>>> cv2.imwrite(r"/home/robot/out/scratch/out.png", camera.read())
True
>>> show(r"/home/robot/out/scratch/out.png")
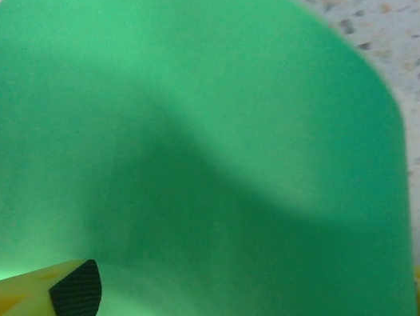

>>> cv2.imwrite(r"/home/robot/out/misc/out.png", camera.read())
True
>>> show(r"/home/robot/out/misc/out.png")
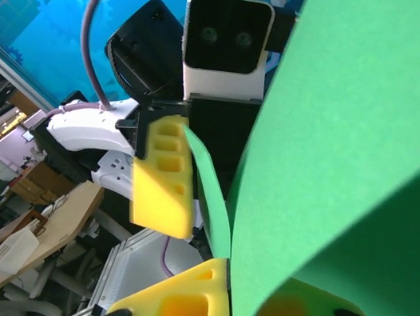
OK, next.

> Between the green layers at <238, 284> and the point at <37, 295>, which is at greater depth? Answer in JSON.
{"result": "point at <37, 295>"}
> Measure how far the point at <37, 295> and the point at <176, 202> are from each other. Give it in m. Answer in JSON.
{"result_m": 2.070}
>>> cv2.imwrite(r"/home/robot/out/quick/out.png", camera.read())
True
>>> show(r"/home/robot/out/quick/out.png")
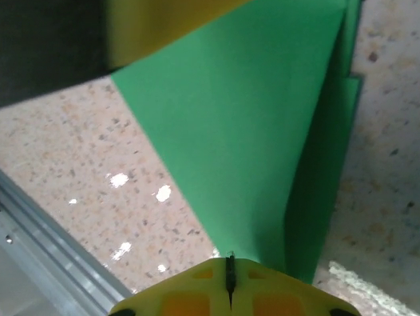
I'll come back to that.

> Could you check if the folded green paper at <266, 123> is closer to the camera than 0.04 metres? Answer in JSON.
{"result": false}
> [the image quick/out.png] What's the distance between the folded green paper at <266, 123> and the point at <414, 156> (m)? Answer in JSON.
{"result_m": 0.037}
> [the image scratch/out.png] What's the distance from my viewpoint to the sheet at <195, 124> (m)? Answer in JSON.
{"result_m": 0.097}
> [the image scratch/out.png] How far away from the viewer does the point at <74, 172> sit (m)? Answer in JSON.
{"result_m": 0.103}
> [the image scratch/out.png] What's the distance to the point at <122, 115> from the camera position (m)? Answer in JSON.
{"result_m": 0.100}
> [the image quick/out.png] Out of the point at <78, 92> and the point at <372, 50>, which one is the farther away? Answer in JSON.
{"result": "point at <78, 92>"}
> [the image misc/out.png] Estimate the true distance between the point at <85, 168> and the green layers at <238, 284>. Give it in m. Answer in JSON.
{"result_m": 0.476}
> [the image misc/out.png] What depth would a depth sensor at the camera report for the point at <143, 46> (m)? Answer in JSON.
{"result_m": 0.237}
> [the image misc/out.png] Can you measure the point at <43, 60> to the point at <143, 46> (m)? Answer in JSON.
{"result_m": 0.705}
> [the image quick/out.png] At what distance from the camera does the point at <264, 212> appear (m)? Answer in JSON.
{"result_m": 0.098}
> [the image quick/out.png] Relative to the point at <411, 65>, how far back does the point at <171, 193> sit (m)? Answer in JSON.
{"result_m": 0.069}
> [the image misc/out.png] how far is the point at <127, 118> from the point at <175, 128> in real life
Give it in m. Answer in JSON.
{"result_m": 0.197}
